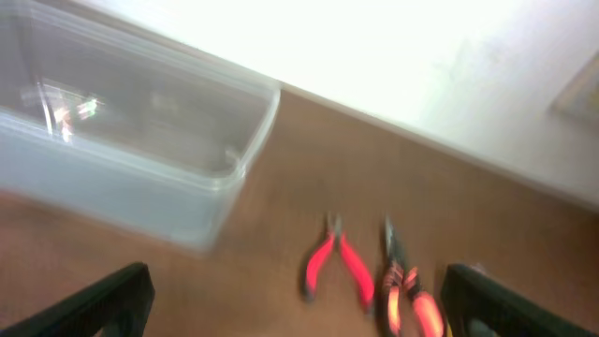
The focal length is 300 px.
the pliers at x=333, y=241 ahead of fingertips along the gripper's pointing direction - 190 mm
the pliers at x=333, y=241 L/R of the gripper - Right
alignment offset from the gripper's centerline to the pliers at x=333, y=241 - Right: 38 mm / down: 136 mm
